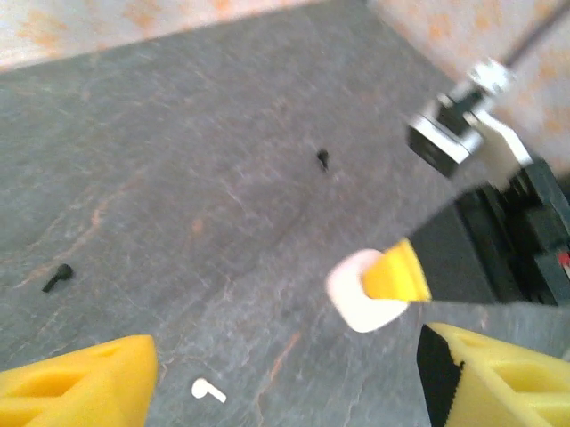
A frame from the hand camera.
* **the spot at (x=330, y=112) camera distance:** 55.3 cm
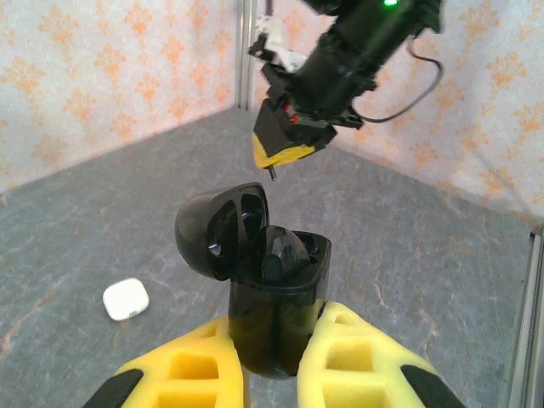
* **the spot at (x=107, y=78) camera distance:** 60.8 cm
